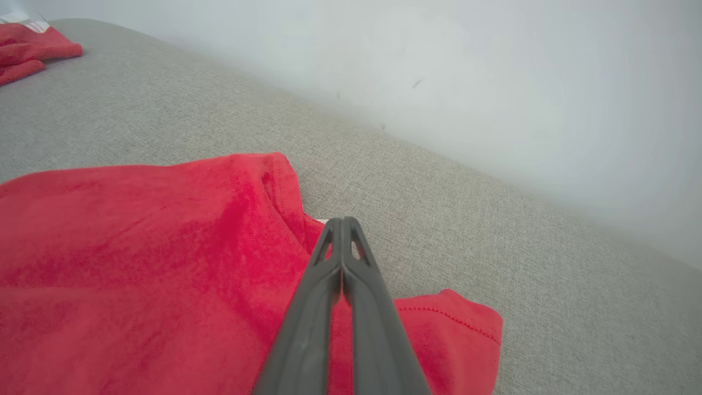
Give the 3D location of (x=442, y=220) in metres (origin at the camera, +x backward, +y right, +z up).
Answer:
(-0.203, 0.068, -0.002)

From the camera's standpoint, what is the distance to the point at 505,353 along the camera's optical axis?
0.490 ft

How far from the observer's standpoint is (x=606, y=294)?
18.1 centimetres

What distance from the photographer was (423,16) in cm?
31.8

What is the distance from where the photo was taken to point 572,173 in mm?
363

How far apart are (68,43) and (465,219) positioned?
0.474m

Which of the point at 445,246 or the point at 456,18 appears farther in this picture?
the point at 456,18

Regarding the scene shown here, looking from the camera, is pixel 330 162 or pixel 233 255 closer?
pixel 233 255

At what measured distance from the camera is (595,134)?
1.051 feet

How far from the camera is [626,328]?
167 millimetres

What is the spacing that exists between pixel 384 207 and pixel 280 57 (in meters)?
0.376

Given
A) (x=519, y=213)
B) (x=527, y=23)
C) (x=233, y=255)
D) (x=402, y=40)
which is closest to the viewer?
(x=233, y=255)

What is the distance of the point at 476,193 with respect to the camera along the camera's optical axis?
22.8 centimetres

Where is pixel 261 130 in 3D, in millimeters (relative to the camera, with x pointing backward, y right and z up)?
(-242, -82, 79)

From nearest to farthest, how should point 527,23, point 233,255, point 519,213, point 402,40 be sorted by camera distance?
point 233,255 → point 519,213 → point 527,23 → point 402,40

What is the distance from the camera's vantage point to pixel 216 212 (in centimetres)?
15.3

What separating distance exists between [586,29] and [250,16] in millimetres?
445

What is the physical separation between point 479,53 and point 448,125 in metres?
0.100

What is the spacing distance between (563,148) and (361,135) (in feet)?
0.936

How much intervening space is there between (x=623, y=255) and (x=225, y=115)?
363mm

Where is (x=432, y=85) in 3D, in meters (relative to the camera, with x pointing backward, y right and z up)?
(-0.369, 0.111, 0.183)

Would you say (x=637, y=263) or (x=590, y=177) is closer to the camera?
(x=637, y=263)

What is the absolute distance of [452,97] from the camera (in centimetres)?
36.7
